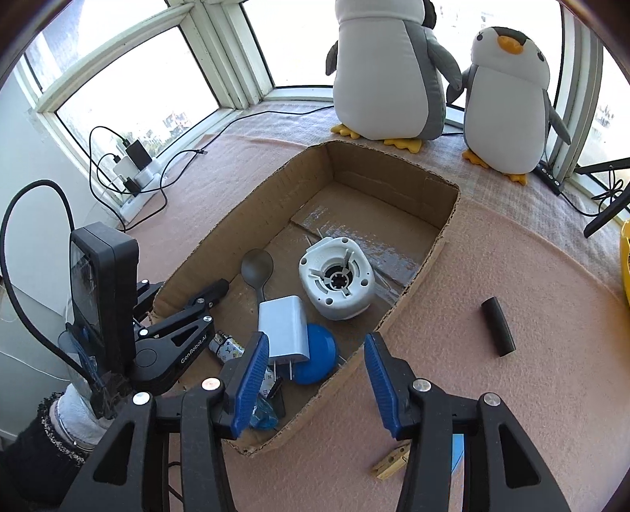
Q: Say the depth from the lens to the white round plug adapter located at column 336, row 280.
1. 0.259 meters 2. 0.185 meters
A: 2
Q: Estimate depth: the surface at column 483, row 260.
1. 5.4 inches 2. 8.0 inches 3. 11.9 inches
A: 2
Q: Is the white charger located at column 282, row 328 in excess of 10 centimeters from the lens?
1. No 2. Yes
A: 2
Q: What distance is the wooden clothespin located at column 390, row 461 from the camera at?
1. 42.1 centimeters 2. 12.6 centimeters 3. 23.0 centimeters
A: 2
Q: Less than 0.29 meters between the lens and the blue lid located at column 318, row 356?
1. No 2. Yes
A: 2
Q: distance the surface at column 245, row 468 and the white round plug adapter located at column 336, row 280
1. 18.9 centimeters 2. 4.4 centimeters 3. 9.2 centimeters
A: 1
